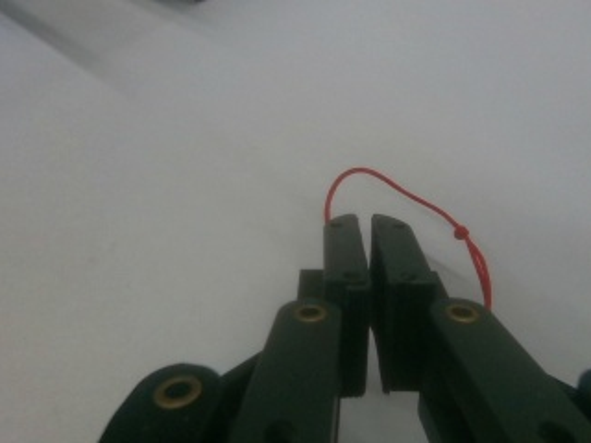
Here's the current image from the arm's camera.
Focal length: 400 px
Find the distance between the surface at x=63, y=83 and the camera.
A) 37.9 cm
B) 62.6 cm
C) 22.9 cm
C) 22.9 cm
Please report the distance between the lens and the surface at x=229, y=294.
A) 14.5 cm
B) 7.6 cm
A) 14.5 cm
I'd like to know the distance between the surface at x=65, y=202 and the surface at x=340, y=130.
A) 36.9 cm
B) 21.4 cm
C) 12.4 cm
C) 12.4 cm
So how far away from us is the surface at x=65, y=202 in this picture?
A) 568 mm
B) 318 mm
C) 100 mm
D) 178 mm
D) 178 mm
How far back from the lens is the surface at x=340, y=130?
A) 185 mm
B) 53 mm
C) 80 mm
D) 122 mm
A) 185 mm
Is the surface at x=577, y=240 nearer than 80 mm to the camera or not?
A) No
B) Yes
A) No
